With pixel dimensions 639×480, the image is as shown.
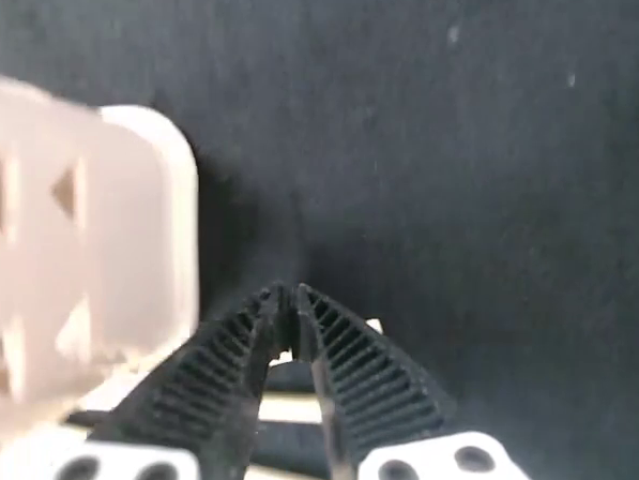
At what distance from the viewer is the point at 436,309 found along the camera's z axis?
0.404 feet

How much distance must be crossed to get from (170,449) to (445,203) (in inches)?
3.16

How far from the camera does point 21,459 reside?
152 mm

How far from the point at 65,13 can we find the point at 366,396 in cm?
12.8

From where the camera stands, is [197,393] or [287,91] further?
[287,91]

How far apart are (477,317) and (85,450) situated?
89 millimetres

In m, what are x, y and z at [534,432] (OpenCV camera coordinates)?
(0.054, 0.048, 0.123)

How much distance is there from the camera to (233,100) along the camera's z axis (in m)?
0.126

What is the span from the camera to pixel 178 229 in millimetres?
132

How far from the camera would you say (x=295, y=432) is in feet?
0.436

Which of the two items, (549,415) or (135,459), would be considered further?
(549,415)

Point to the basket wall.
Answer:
[80,265]

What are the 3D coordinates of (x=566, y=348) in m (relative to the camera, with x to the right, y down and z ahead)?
(0.060, 0.026, 0.119)

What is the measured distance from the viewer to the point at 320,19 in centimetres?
11.9

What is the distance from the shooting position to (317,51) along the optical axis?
0.120 m

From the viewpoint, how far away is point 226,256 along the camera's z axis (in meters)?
0.133

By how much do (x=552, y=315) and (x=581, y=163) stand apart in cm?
3.7
